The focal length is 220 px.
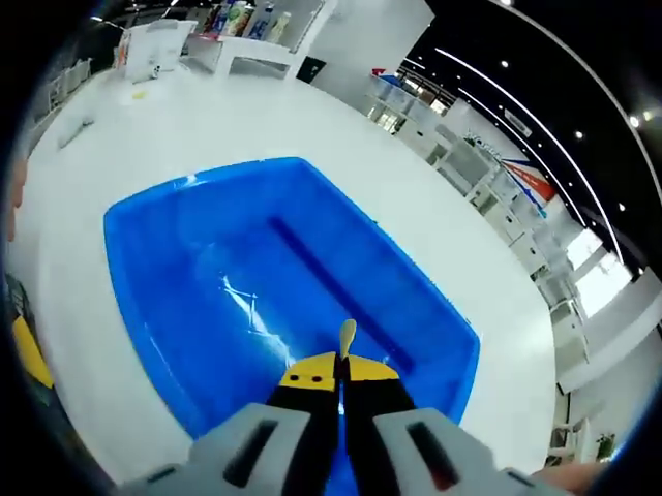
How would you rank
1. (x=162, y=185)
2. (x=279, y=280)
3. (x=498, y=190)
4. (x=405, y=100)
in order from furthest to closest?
1. (x=405, y=100)
2. (x=498, y=190)
3. (x=279, y=280)
4. (x=162, y=185)

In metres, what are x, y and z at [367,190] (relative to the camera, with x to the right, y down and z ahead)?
(0.042, -0.097, 0.355)

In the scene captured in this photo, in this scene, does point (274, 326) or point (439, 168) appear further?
point (439, 168)

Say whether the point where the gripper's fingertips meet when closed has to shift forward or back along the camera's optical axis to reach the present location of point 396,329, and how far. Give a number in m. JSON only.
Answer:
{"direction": "forward", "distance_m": 0.044}

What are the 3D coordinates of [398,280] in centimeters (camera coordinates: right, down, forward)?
(4.1, 2.4, 15.6)

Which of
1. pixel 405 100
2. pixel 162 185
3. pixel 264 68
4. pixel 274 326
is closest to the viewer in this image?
pixel 162 185

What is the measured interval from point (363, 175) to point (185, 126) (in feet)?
1.115

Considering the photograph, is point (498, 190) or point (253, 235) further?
point (498, 190)

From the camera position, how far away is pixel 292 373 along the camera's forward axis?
0.267ft

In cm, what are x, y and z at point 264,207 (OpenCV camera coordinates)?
(-7.3, -3.8, 19.0)

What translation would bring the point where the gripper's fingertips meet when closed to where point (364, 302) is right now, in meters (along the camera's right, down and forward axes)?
(0.007, -0.010, 0.053)

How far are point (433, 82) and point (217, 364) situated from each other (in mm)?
7402

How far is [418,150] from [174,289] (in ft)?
7.376

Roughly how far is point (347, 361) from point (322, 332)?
0.235ft

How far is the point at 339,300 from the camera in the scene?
0.192 meters

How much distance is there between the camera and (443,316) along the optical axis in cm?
14.4

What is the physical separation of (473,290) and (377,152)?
0.402 metres

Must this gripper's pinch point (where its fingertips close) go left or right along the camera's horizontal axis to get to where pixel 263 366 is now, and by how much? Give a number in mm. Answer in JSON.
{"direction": "left", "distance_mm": 67}

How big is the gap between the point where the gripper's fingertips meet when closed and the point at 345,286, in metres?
0.064

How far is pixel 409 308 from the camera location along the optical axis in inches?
6.23

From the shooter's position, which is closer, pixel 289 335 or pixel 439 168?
pixel 289 335

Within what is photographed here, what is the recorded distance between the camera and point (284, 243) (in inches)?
8.10

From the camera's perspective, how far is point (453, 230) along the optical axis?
431 millimetres

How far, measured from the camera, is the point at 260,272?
17.6cm

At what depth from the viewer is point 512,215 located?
156.9 cm

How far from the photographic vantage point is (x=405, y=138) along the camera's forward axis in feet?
6.399

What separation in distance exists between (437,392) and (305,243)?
16.8cm
